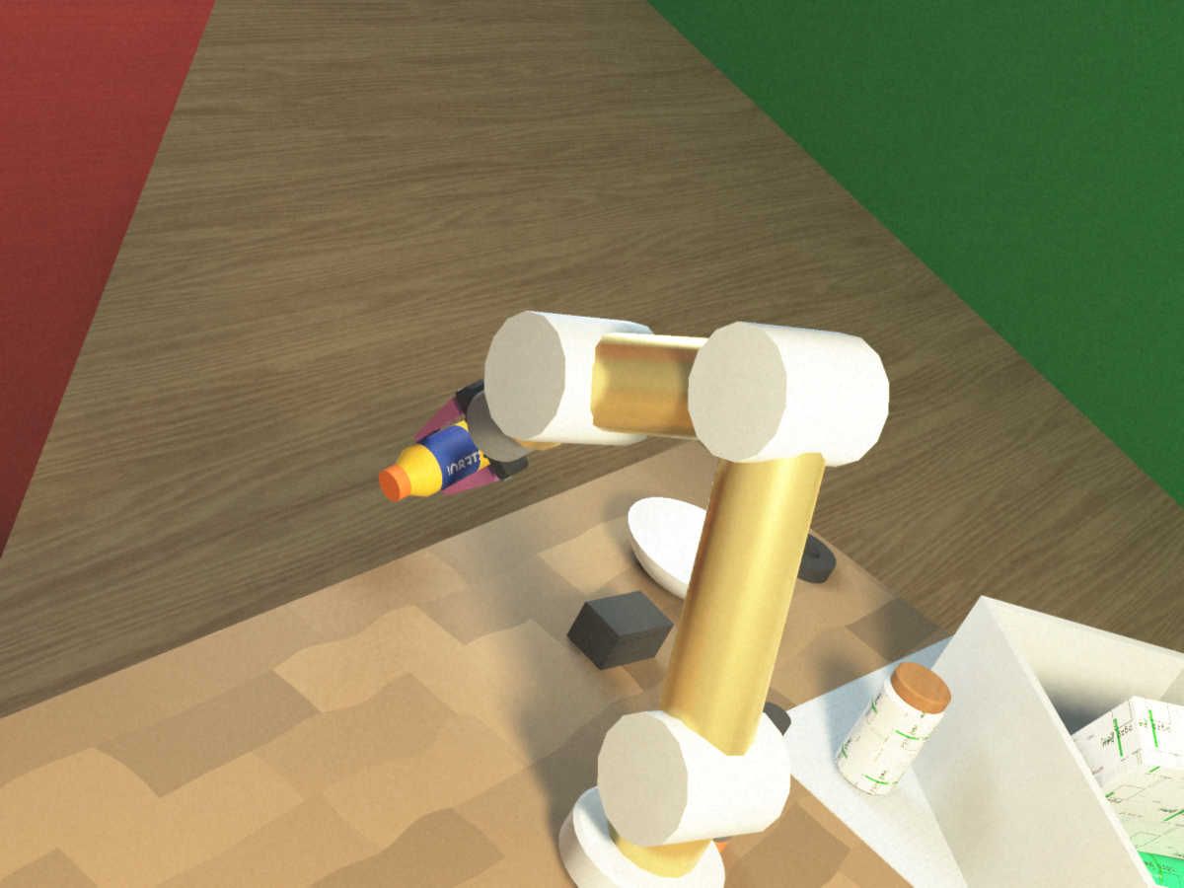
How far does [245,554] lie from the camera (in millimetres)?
3068

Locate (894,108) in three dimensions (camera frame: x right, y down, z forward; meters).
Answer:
(0.912, -1.013, 5.943)

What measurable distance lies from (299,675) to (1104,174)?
419.1cm

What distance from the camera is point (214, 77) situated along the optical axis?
180.55 inches

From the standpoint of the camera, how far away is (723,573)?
4.763 feet

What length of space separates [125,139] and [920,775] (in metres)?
1.112

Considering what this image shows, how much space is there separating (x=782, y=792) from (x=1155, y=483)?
3869 millimetres

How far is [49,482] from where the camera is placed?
2994 mm

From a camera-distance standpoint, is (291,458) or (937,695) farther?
(291,458)

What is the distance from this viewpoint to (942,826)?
71.49 inches

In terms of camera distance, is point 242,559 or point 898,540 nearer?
point 242,559

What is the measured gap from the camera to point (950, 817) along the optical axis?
1809 millimetres

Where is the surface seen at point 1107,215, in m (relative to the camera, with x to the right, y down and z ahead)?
(1.392, -0.617, 5.322)

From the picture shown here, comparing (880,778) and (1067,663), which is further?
(1067,663)

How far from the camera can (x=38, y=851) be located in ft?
4.286

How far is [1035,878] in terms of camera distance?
66.10 inches

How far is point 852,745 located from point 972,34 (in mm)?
4278
